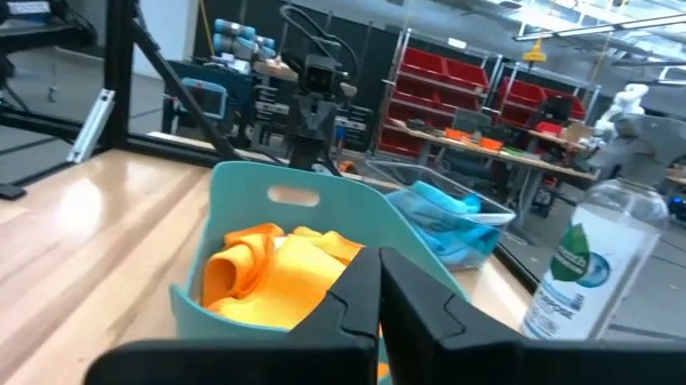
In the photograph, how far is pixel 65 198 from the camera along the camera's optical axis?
0.481 m

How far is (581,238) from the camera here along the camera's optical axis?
0.358 metres

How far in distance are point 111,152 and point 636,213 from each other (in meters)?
0.781

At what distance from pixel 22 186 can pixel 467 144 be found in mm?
2926

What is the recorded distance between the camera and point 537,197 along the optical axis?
4012 millimetres

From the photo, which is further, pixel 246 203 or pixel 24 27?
pixel 24 27

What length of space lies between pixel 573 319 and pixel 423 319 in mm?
379

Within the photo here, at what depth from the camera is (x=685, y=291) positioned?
299.5cm

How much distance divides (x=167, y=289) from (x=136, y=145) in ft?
1.464

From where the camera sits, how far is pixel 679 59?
4380mm

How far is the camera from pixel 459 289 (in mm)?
248

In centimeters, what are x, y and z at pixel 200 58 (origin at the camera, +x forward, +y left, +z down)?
(255.1, 97.8, -91.9)

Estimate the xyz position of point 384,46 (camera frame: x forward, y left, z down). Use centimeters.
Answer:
(391.2, -43.9, -153.7)

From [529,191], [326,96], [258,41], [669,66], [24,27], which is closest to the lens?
[326,96]

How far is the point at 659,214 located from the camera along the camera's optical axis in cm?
32.9

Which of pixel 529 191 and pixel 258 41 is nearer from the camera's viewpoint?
pixel 258 41

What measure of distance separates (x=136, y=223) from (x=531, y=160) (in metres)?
3.188

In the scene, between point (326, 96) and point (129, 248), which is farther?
point (326, 96)

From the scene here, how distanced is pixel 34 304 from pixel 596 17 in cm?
571.7

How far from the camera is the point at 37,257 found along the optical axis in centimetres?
35.7

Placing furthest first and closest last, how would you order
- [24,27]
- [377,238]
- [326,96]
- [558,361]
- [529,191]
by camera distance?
[529,191] > [24,27] > [326,96] > [377,238] > [558,361]

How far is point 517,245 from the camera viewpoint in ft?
10.308

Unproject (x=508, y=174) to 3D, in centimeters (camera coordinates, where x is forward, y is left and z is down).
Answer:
(392.3, -175.6, -19.3)
